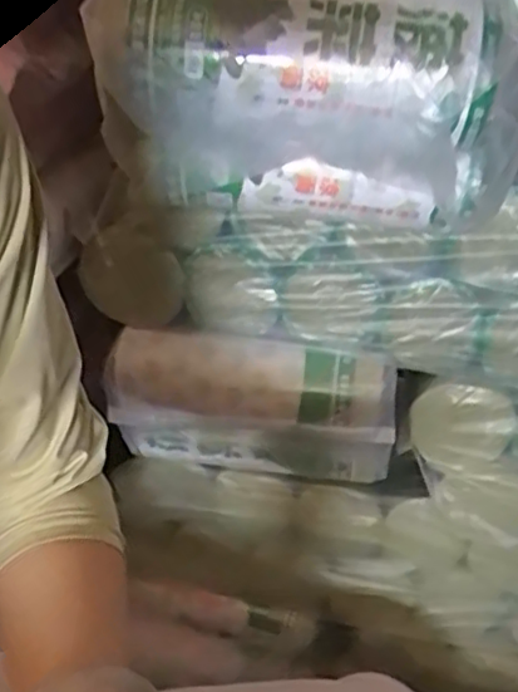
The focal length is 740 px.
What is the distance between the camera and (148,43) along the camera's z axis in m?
0.438

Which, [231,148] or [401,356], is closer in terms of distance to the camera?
[231,148]

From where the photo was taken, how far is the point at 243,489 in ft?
2.328

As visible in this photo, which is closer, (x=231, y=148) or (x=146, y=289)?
(x=231, y=148)

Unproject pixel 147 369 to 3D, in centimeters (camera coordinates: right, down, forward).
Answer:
(-9.6, 2.1, 63.7)

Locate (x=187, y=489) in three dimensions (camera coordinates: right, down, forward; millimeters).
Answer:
(-69, 139, 716)

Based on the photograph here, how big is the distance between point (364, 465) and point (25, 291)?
0.421m

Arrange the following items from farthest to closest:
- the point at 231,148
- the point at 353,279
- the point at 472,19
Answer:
the point at 353,279
the point at 231,148
the point at 472,19

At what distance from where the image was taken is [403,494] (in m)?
0.689

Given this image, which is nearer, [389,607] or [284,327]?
[284,327]

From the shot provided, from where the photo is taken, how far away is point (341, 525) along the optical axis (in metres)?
0.705

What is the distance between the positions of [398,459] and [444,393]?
8.0cm

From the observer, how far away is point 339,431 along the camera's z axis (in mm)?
620

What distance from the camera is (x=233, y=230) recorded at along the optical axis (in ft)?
2.020

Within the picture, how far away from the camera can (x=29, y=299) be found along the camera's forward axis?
317mm

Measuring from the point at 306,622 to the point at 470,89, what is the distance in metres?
0.552

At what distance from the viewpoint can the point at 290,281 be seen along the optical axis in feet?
1.968

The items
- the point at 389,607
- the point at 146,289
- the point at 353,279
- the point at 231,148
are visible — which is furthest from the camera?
the point at 389,607

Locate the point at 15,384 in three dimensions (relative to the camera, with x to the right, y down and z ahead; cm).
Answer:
(-10.7, 1.7, 32.8)

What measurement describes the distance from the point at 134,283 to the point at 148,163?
0.534ft

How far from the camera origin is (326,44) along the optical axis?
428mm

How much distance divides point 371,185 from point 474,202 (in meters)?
0.069

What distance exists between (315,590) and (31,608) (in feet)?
1.490
